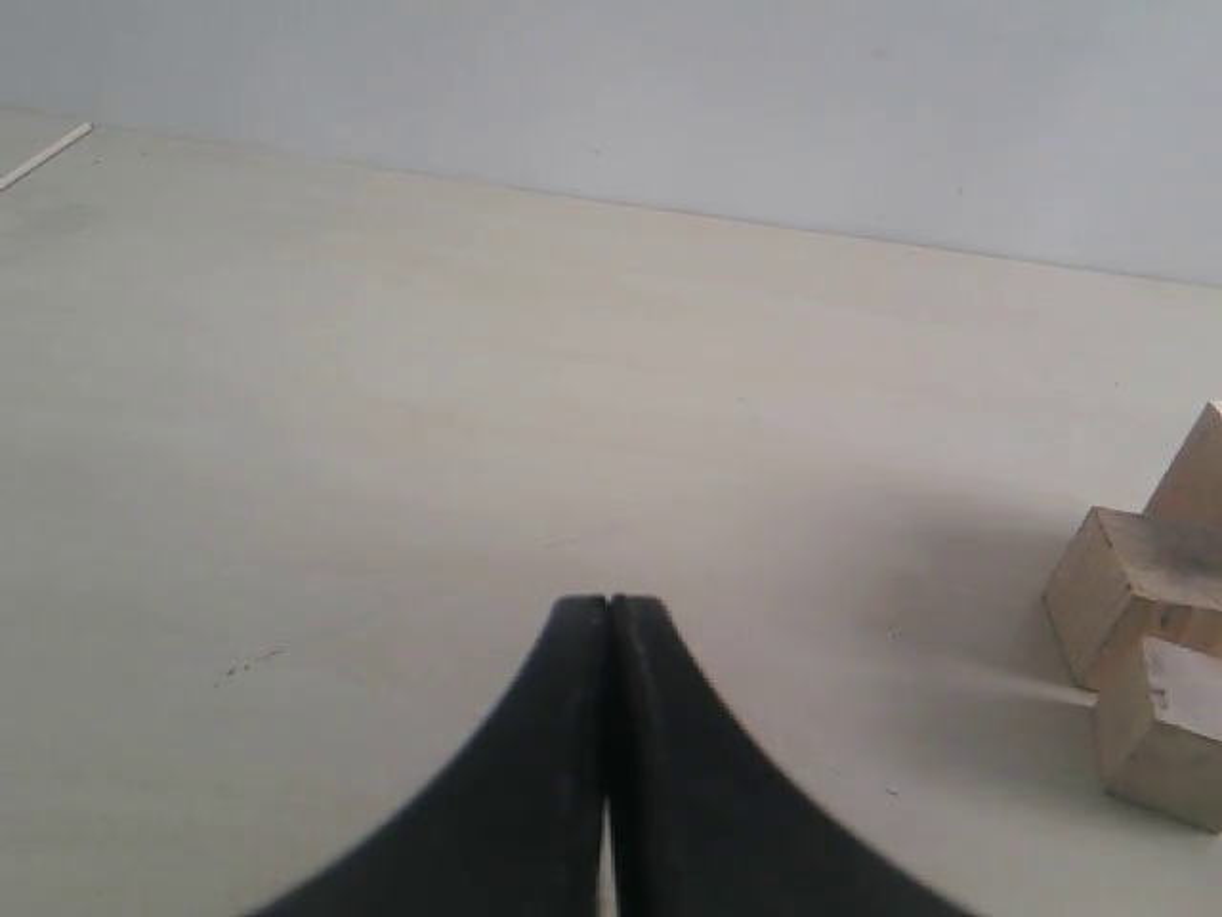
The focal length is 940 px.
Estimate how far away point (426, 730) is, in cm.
30.8
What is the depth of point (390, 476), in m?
0.41
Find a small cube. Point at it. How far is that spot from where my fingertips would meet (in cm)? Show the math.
Where the fingertips would meet: pixel (620, 666), depth ≈ 12.0 cm
Small cube: pixel (1159, 698), depth ≈ 30.2 cm
Forward = object depth − fingertip depth = 30.2 − 12.0 = 18.2 cm
Right of the fingertips ≈ 17.4 cm
Down from the fingertips ≈ 5.8 cm
Straight-line distance = √(forward² + right² + down²) = √(18.2² + 17.4² + 5.8²) = 25.8 cm
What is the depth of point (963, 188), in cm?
66.6
